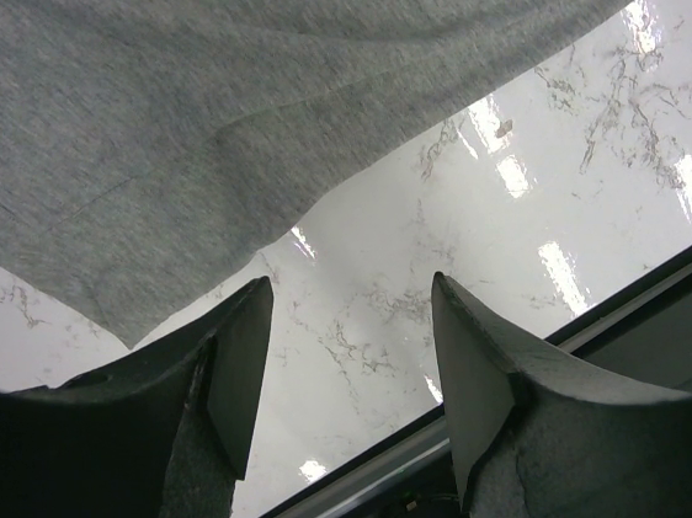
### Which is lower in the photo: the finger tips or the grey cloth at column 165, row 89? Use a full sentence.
In the photo, the finger tips appear lower than the grey cloth at column 165, row 89.

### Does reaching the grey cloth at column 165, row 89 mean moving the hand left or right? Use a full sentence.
To reach the grey cloth, the hand has to go left.

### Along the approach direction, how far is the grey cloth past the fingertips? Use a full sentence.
To be level with the grey cloth, the gripper must still advance 0.103 m.

